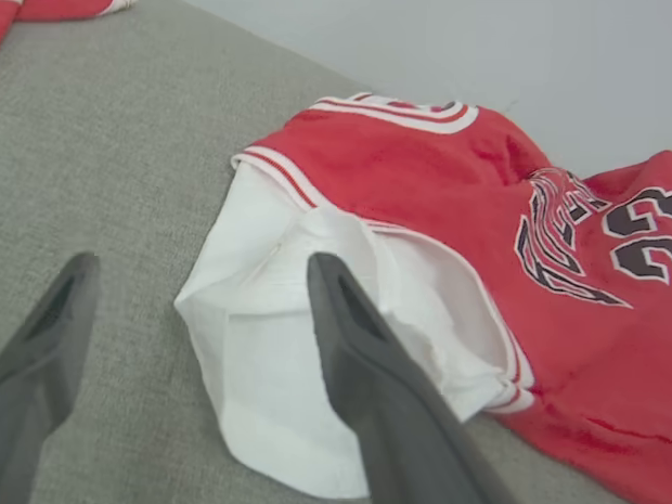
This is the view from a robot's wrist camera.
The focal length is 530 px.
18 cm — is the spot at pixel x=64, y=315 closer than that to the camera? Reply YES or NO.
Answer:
YES
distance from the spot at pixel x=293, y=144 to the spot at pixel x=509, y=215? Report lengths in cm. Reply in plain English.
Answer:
Somewhere around 11.1 cm.
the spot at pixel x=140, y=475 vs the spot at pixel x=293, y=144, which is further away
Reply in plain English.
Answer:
The farther one is the spot at pixel x=293, y=144.
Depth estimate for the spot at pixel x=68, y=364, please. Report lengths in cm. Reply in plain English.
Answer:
7.8 cm, roughly.
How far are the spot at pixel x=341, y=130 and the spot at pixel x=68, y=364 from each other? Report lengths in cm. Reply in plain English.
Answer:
That's roughly 20.2 cm.
